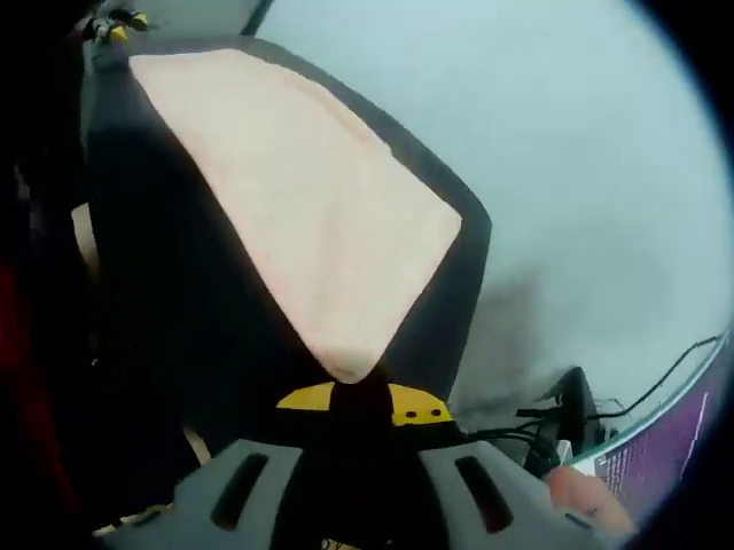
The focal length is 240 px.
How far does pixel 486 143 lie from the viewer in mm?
515

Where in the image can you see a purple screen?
(671, 441)

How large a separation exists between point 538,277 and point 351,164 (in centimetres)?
64.5

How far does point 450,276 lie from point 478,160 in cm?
44.8

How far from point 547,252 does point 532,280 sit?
0.10m

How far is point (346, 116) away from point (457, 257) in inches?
11.88

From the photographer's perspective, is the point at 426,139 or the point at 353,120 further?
the point at 426,139

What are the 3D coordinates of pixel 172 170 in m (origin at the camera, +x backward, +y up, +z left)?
(-0.148, 0.093, 0.172)

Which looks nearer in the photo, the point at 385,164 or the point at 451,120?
the point at 385,164

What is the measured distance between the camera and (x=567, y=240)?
1.649ft

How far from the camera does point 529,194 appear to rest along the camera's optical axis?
0.52 meters

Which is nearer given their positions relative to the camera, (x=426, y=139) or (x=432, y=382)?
(x=432, y=382)

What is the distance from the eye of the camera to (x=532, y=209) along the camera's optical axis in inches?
20.86

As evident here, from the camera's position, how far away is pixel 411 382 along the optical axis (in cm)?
18.3

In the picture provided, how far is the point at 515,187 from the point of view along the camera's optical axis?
1.744 feet

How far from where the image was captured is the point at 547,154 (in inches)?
17.05

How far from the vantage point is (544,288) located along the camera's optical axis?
60.4cm

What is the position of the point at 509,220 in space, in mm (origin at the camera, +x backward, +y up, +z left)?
(-584, 152, -400)
